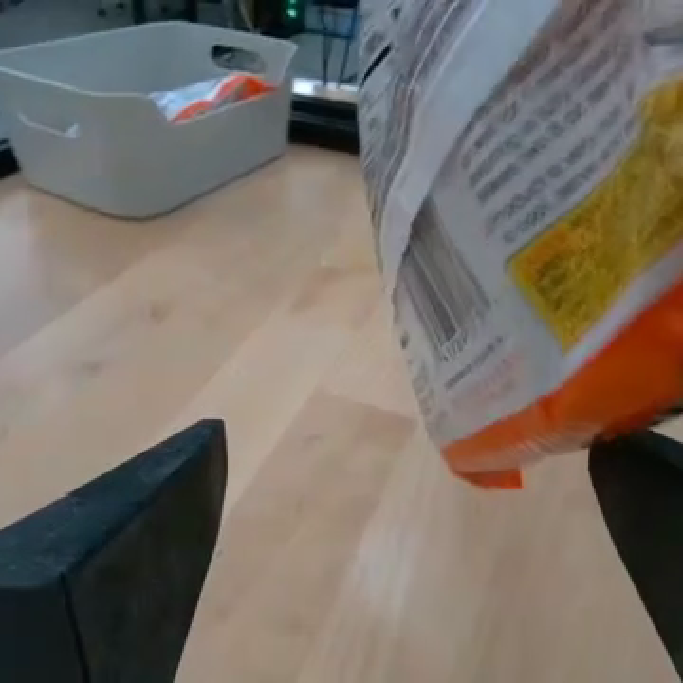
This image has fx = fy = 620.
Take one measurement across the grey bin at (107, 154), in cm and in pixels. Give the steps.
True span ≈ 19.8 cm
Edges: (13, 143), (289, 96)
Apparent span = √((289 − 13)² + (143 − 96)²) = 280 px
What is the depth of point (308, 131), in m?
0.527
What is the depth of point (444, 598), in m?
0.200
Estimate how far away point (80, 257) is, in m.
0.359
